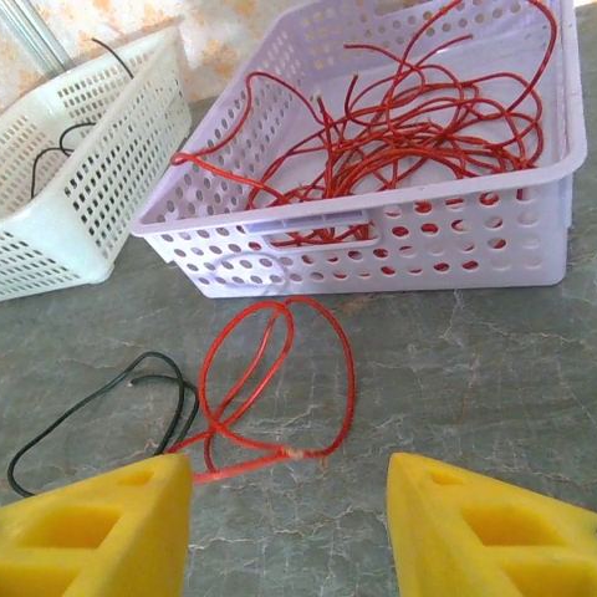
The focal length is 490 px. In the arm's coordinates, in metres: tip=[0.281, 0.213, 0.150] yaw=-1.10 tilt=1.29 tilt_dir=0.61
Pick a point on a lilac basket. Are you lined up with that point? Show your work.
Lilac basket: pixel (408, 241)
Where the gripper would land if it went straight down: below the image
Error right in the image: about 0.029 m
Error up in the image: about 0.156 m
Image right, in the arm's axes = (cos(yaw), sin(yaw)) = (cos(-1.10), sin(-1.10)) = (0.454, -0.891)
Image up, in the arm's axes = (-sin(yaw), cos(yaw)) = (0.891, 0.454)
Move = error right * image right + error up * image up = 0.029 * (0.454, -0.891) + 0.156 * (0.891, 0.454) = (0.152, 0.045) m
New position = tip + move = (0.281, 0.213) + (0.152, 0.045) = (0.433, 0.258) m
Distance to move = sqrt(0.152^2 + 0.045^2) = 0.159 m
Lined up (within 0.02 m)? 0.159 >= 0.02, so no
